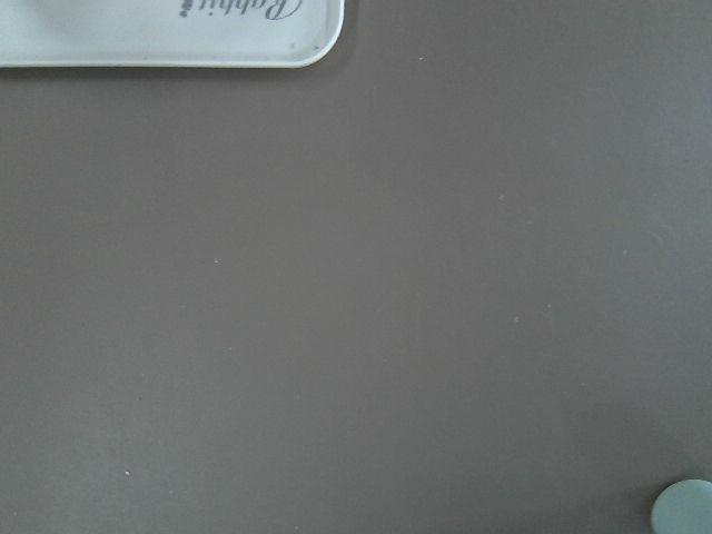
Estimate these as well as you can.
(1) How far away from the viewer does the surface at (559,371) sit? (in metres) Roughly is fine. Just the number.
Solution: 0.37
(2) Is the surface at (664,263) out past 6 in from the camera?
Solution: Yes
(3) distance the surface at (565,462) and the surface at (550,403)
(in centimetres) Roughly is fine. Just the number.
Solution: 5
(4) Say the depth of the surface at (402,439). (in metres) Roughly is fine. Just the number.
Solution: 0.38
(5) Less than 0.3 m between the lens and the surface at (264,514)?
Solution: No
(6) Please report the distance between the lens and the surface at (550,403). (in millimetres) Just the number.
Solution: 373
